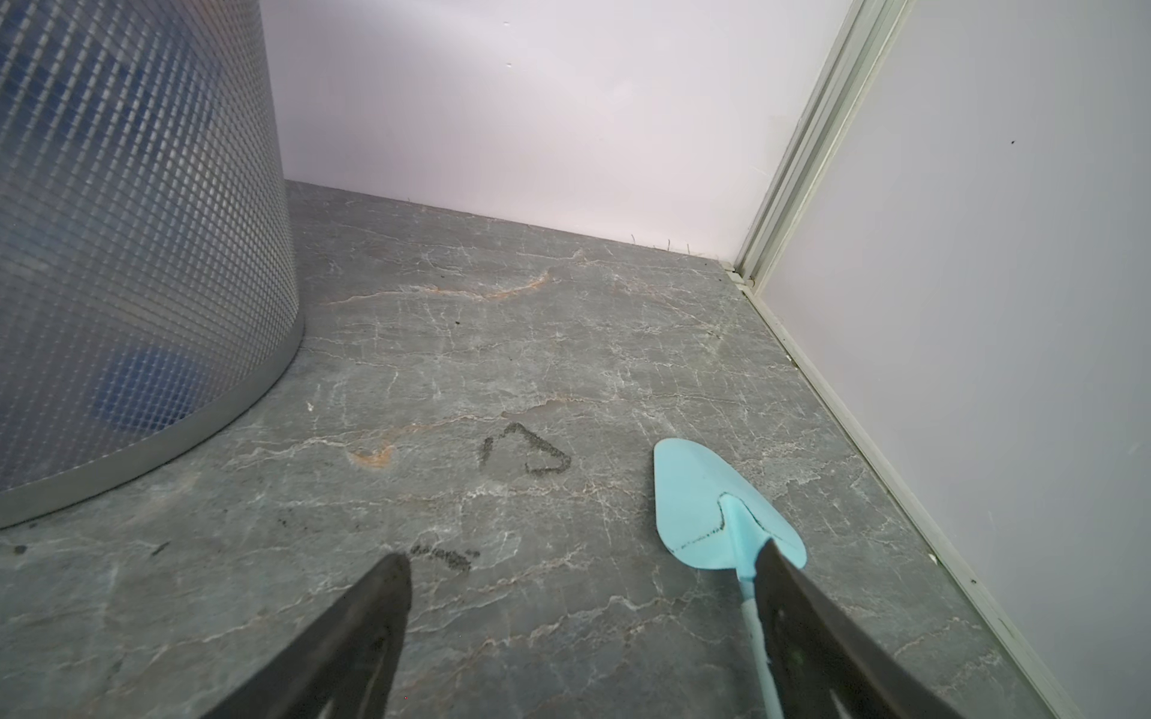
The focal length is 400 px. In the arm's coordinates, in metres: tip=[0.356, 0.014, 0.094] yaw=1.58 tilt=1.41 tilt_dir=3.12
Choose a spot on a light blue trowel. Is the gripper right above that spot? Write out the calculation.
Light blue trowel: at (704, 505)
Going straight down, the gripper lands at: (533, 702)
Gap right in the image ≈ 0.075 m
Gap up in the image ≈ 0.068 m
Image right, in the arm's axes = (cos(yaw), sin(yaw)) = (cos(1.58), sin(1.58)) = (-0.009, 1.000)
Image up, in the arm's axes = (-sin(yaw), cos(yaw)) = (-1.000, -0.009)
Move = gap right × image right + gap up × image up = 0.075 × (-0.009, 1.000) + 0.068 × (-1.000, -0.009) = (-0.069, 0.074) m
Target = tip + move = (0.356, 0.014) + (-0.069, 0.074) = (0.287, 0.088) m
Length of the move = √((-0.069)² + 0.074²) = 0.101 m
Lined up (within 0.02 m)? 0.101 ≥ 0.02, so no
